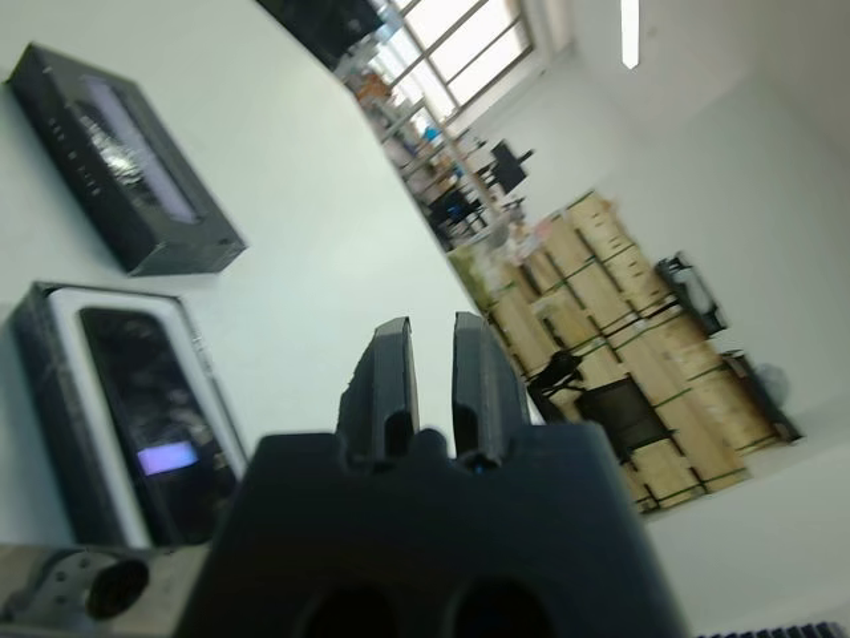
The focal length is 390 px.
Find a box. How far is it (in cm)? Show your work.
Pixel: (113, 152)
Edge pixels: (42, 48), (195, 272)
Size in the image = √((195 − 42)² + (272 − 48)²) = 271 px
Physical size ≈ 11.8 cm
Distance = focal length × physical size ÷ size in the image = 390 × 11.8 ÷ 271 = 17.0 cm
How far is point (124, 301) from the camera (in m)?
0.140
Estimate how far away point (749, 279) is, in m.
2.668
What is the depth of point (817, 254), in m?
2.553
